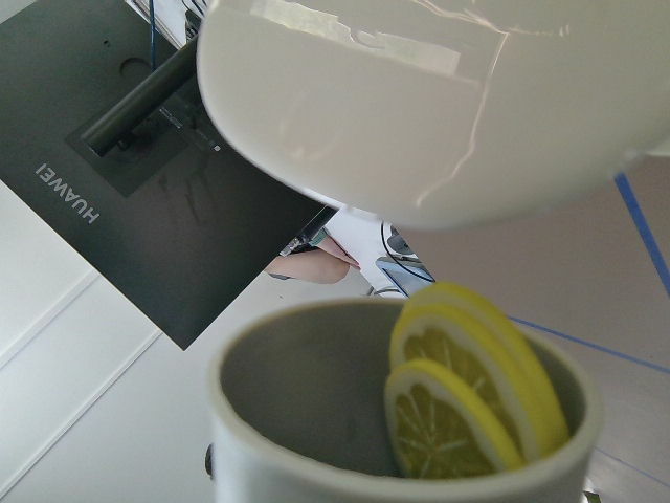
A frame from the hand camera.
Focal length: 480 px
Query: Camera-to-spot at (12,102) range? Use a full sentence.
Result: From the lens, the spot at (12,102) is about 26.6 in away.
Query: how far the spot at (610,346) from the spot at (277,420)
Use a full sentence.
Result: The actual distance between the spot at (610,346) and the spot at (277,420) is close to 21.8 in.
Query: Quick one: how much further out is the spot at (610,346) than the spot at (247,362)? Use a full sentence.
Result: The additional distance from the camera to the spot at (610,346), beyond the spot at (247,362), is 17.4 in.
